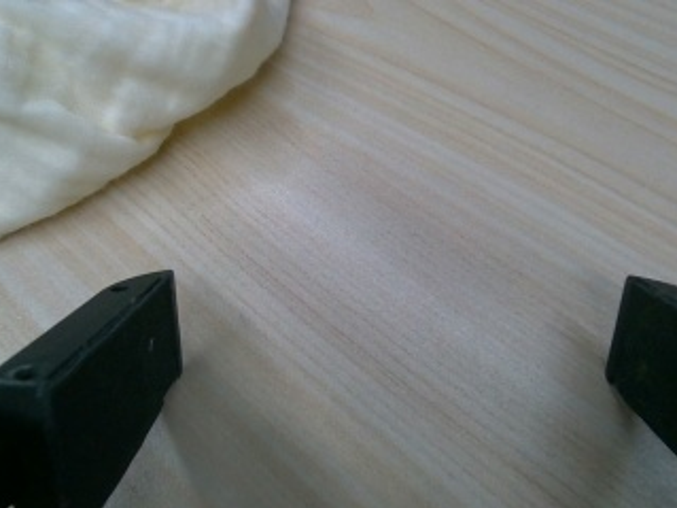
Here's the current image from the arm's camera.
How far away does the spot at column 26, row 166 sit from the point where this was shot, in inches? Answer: 4.4 in
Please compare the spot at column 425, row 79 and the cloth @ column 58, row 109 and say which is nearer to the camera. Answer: The cloth @ column 58, row 109
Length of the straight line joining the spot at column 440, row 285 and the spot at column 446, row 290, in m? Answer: 0.002 m
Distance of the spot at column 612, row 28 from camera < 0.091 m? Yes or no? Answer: No
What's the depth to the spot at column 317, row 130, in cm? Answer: 12.9 cm
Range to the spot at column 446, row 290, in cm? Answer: 10.7 cm
